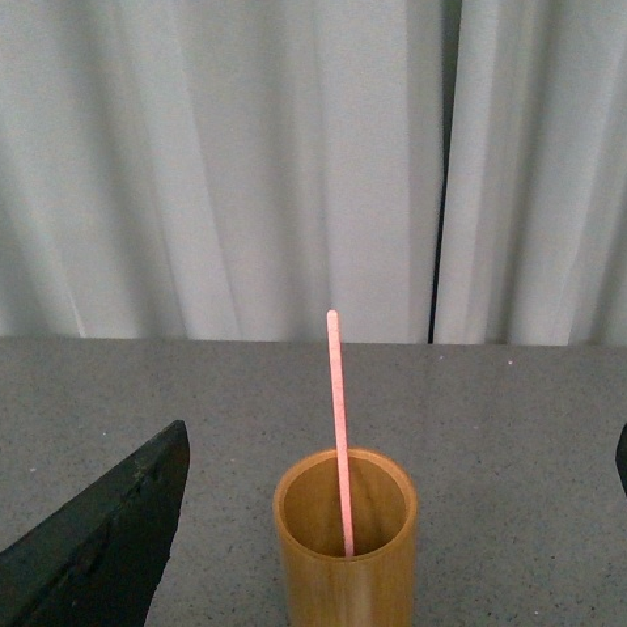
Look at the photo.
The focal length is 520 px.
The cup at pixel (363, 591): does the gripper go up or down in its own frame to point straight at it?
down

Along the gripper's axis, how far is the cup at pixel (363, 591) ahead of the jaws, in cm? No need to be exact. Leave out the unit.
8

